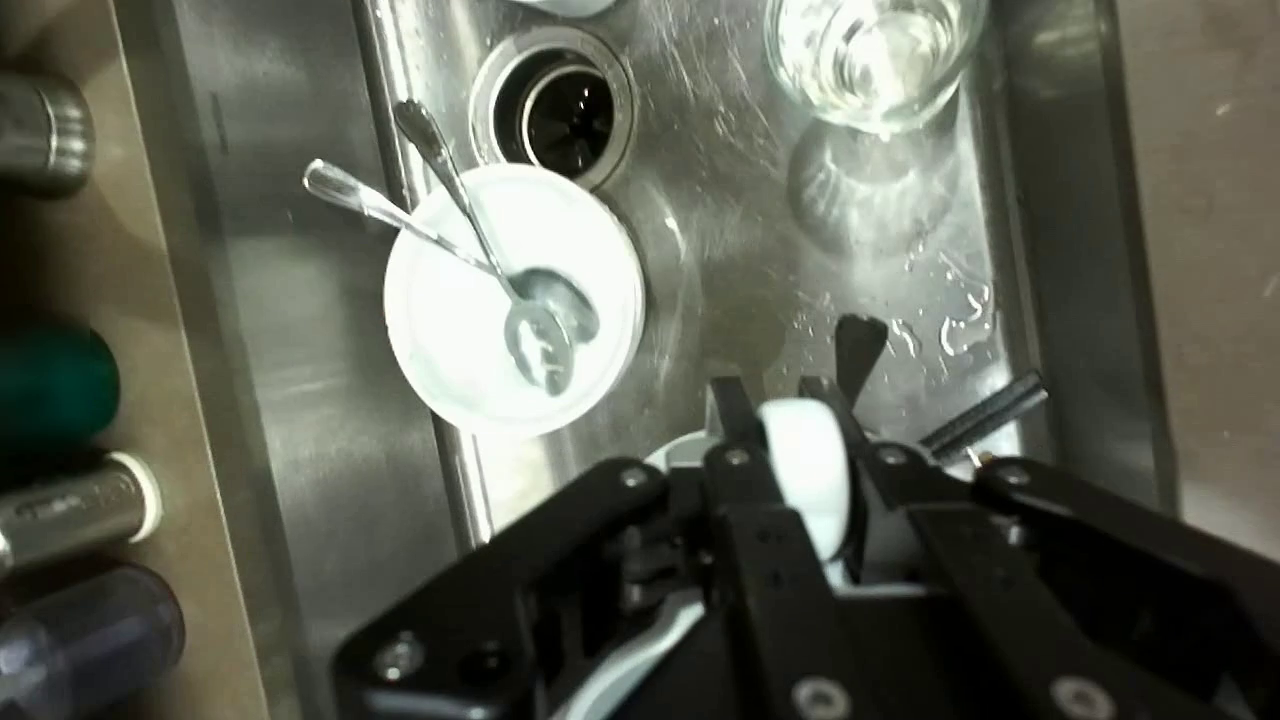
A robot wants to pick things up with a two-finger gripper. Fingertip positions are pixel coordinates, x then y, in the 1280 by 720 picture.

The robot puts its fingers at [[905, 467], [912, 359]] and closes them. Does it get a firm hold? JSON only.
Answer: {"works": false, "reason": "finger_hits_object"}

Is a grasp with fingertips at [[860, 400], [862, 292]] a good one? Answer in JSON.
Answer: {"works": true}

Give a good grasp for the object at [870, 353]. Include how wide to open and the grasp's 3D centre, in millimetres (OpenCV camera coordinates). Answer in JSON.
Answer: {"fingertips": [[818, 340], [912, 354]], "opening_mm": 42, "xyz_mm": [100, -7, 333]}

